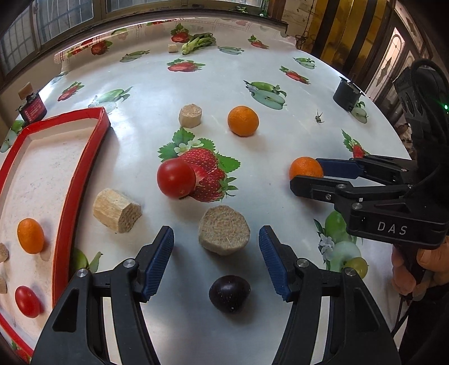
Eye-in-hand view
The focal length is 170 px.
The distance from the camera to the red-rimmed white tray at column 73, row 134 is 17.0 cm.
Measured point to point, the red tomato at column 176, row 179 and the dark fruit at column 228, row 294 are 8.9 cm apart.
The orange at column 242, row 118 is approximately 3.5 cm in width.
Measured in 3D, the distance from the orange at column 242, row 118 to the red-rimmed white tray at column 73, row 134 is 22.2 cm.
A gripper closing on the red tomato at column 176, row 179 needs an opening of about 3.0 cm.
